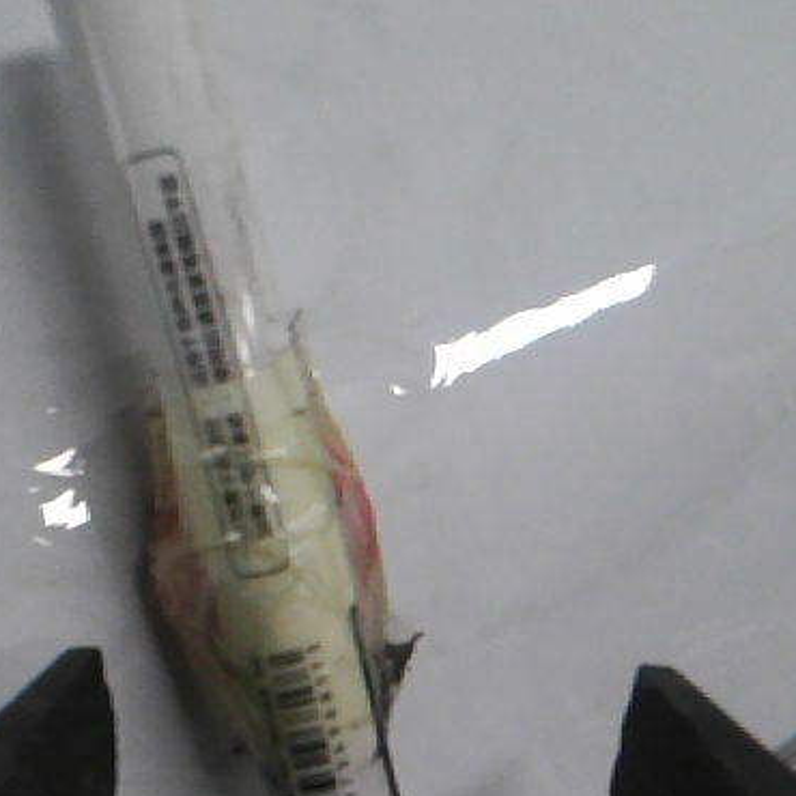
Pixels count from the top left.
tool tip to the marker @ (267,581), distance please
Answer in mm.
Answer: 22 mm.
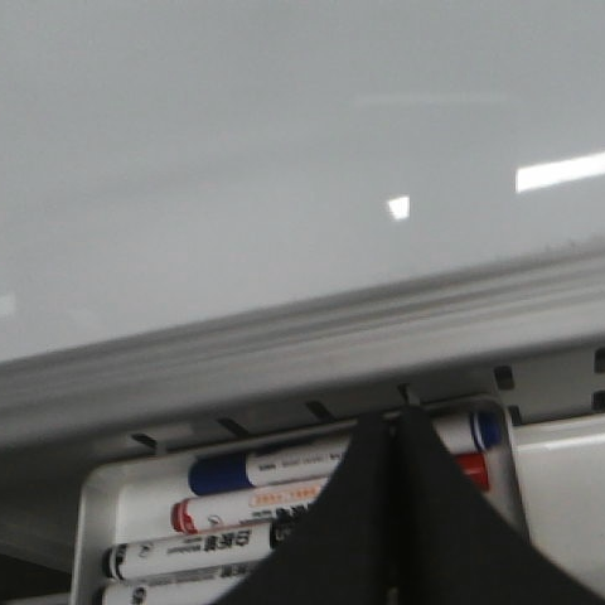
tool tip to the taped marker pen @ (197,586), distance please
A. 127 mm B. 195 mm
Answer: B
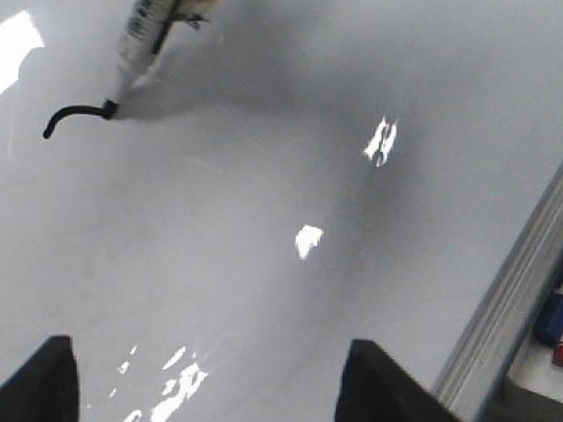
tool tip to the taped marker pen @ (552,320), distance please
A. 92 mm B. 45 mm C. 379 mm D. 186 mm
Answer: C
